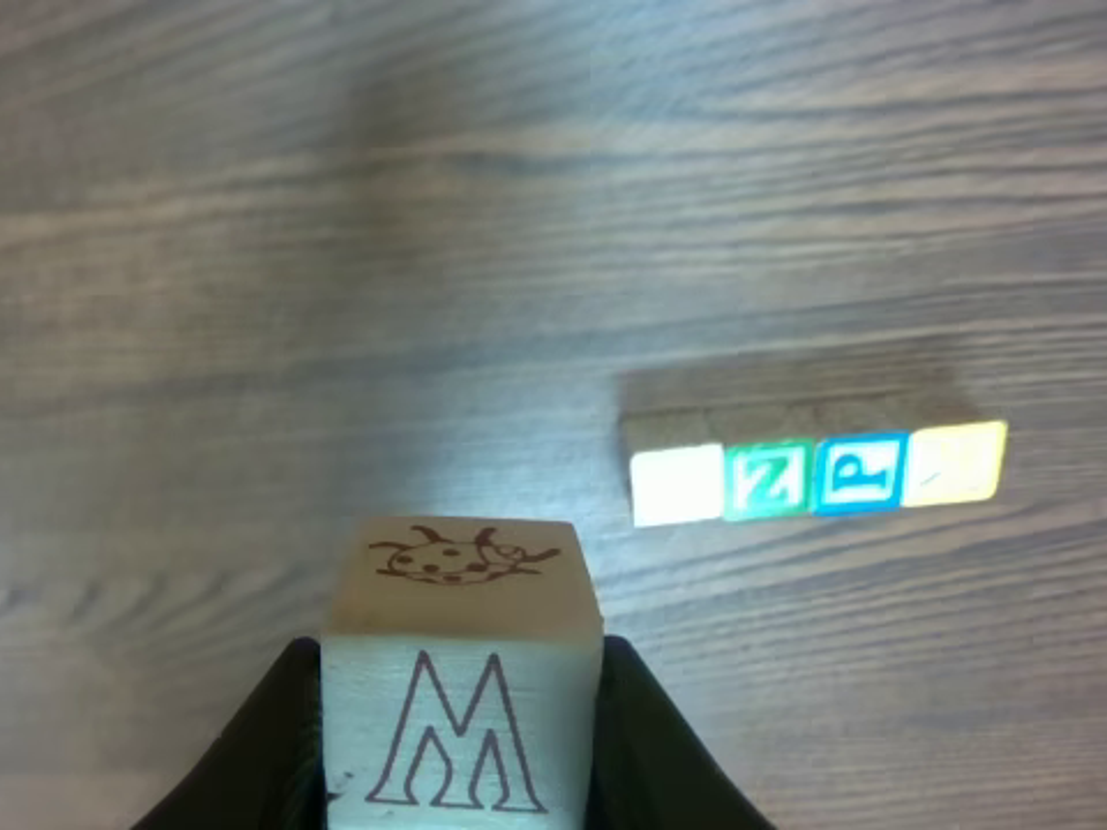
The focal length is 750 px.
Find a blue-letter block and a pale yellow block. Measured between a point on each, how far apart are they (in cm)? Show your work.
Blue-letter block: pixel (861, 459), depth ≈ 25.3 cm
Pale yellow block: pixel (953, 473), depth ≈ 25.3 cm
Gap across the image ≈ 3.2 cm
Depth gap = 25.3 - 25.3 = 0.0 cm
Straight-line distance = sqrt(gap across the image^2 + depth gap^2) = sqrt(3.2^2 + 0.0^2) = 3.2 cm
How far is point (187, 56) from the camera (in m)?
0.24
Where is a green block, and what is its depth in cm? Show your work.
Position in the image: (769, 469)
Edges: (727, 480), (810, 480)
Size in the image = 810 - 727 = 83 px
Actual size ≈ 2.8 cm
Depth = focal length * actual size / size in the image = 750 * 2.8 / 83 = 25.3 cm
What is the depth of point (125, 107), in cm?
24.7
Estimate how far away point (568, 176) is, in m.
0.25
